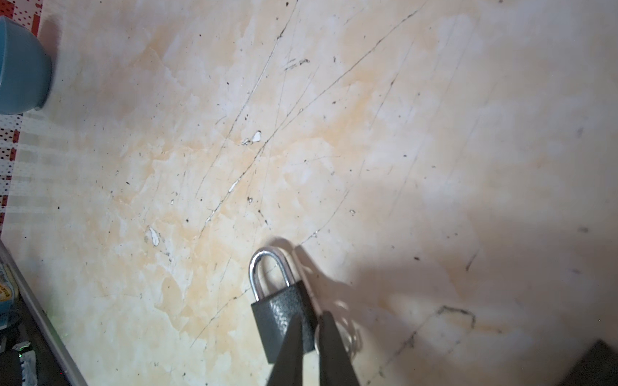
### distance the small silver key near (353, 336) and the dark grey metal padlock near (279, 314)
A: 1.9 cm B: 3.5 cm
B: 3.5 cm

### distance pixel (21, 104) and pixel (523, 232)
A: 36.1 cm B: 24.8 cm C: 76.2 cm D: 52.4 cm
D: 52.4 cm

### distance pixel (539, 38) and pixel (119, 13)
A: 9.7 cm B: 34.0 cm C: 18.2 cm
B: 34.0 cm

